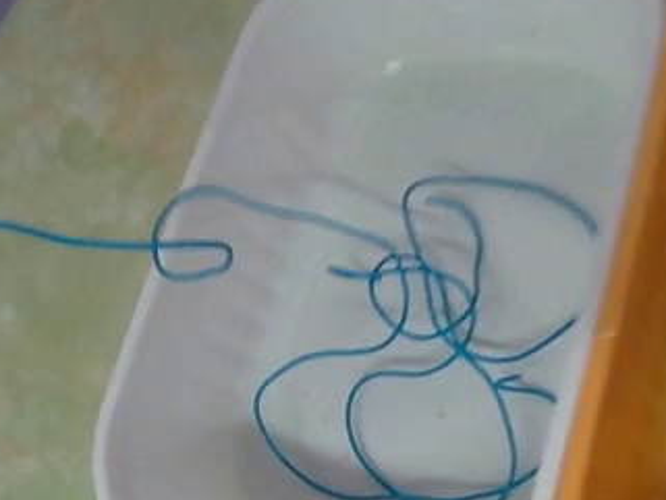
> Quick one: depth of the spot at pixel (154, 156)? Report lengths in inches.
16.9
> Quick one: depth of the spot at pixel (490, 368)? Report lengths in inches.
11.5
> Quick one: depth of the spot at pixel (235, 318)? Report lengths in inches.
13.0
